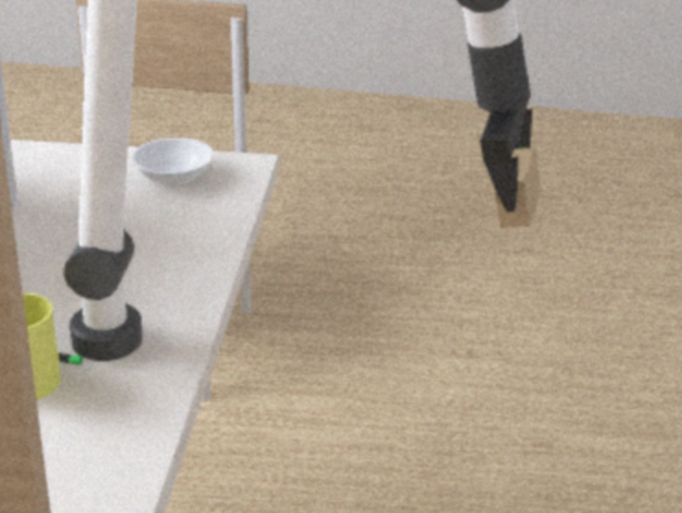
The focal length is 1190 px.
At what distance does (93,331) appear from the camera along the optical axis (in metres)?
1.370

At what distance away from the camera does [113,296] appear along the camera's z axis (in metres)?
1.357

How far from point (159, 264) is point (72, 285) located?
242 millimetres

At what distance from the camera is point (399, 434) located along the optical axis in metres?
2.752

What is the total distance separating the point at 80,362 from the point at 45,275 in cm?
21.3

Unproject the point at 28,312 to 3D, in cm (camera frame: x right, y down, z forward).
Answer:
(-35.0, 6.3, 133.8)

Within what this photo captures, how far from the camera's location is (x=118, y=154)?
1.265 m

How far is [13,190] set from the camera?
5.527 feet

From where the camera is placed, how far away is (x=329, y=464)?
2.662 metres

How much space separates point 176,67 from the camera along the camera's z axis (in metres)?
2.858

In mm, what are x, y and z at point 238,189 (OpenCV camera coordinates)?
(-151, -100, 1754)

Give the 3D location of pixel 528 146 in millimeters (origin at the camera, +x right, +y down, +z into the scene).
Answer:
(201, -118, 1275)

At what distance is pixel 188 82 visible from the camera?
287.2 centimetres

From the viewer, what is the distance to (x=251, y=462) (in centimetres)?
266.5
